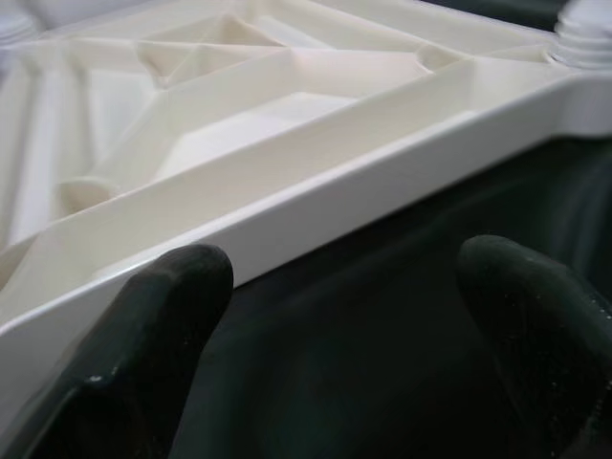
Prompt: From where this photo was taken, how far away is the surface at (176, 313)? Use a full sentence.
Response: Looking through the camera, the surface at (176, 313) is about 6.9 centimeters away.

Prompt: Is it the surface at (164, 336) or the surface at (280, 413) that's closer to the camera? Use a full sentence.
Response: Measured from the camera, the closer of the surface at (164, 336) and the surface at (280, 413) is the surface at (164, 336).

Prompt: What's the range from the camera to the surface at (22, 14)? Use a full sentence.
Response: The camera is separated from the surface at (22, 14) by 40.1 centimeters.

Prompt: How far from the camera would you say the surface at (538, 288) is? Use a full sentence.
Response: Measured from the camera, the surface at (538, 288) is 7.0 centimeters away.

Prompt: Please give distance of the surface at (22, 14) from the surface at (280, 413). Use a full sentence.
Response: The real-world distance between the surface at (22, 14) and the surface at (280, 413) is approximately 48.3 centimeters.

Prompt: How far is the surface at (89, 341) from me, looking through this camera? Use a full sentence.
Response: Relative to the camera, the surface at (89, 341) sits at a depth of 5.9 centimeters.

